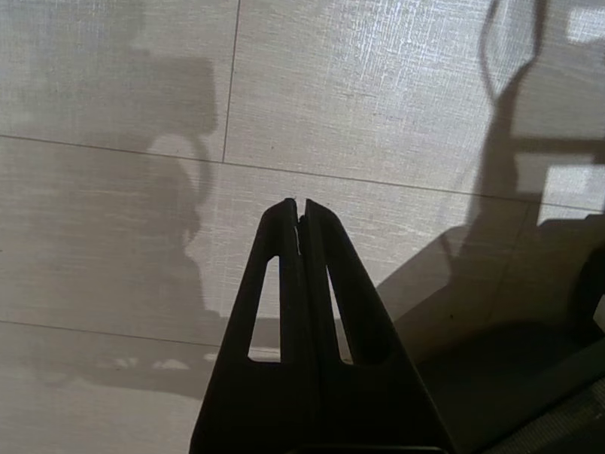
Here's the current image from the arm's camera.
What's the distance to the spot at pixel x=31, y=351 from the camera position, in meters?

0.498

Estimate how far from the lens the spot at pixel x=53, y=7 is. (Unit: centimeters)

37.4

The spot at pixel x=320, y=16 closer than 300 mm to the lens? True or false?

false

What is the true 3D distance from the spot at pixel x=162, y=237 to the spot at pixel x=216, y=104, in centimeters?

13.5

